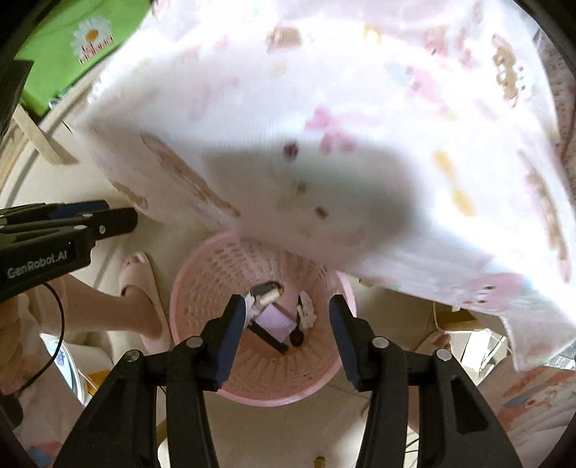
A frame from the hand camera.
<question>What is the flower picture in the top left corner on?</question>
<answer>The white flower picture is on a green surface.</answer>
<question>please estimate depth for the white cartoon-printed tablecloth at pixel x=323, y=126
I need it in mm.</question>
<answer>84 millimeters</answer>
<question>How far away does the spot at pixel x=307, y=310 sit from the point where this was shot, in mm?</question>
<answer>450 millimeters</answer>
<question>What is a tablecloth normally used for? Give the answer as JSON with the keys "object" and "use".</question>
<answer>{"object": "tablecloth", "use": "covering a table to protect or decorate it"}</answer>
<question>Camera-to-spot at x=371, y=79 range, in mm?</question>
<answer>102 millimeters</answer>
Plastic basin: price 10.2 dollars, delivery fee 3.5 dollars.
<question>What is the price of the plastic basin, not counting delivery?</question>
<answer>The plastic basin costs 10.2 dollars.</answer>
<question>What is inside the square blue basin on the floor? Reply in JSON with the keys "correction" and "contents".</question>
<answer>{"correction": "The basin is round and pink, not square and blue.", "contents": "a few small items, some of them dark and some pale"}</answer>
